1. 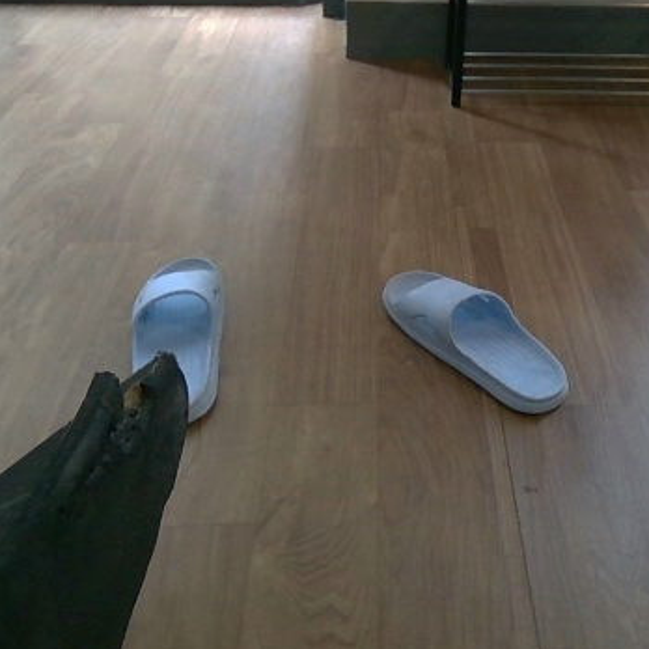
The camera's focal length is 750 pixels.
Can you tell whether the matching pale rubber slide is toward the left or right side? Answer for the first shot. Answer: right
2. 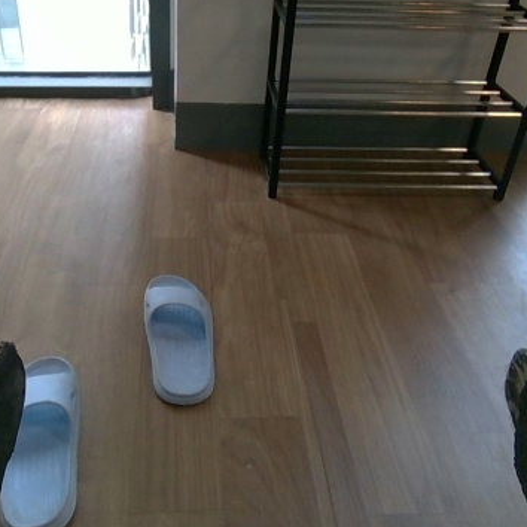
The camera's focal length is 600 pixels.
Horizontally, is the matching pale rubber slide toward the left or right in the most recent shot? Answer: left
